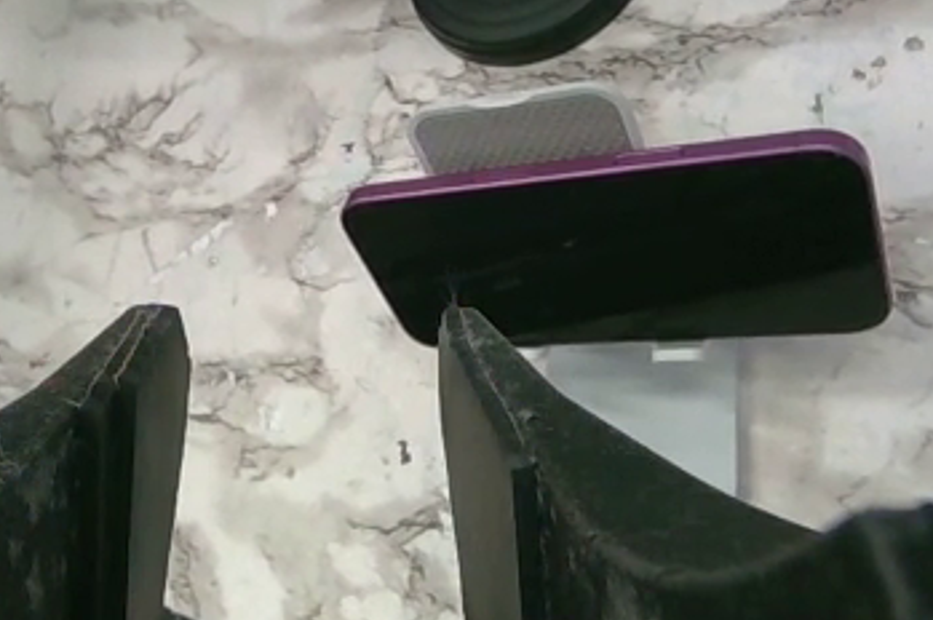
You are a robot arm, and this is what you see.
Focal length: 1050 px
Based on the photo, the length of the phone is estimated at 5.7 inches.
